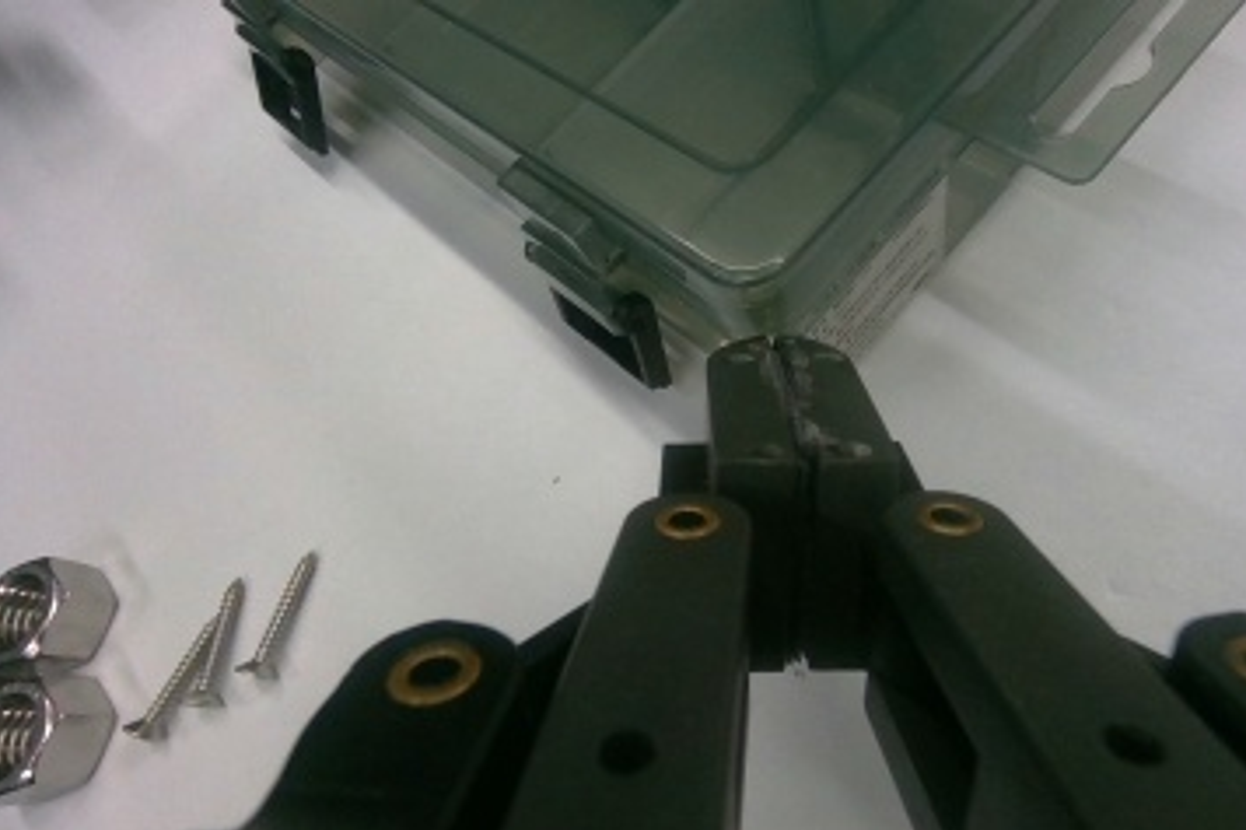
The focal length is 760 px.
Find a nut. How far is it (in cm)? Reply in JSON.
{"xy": [43, 614], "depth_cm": 14.6}
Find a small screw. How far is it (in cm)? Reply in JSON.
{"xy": [260, 667], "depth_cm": 14.1}
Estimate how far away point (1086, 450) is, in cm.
12.2
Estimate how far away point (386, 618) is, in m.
0.14
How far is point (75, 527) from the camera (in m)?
0.17
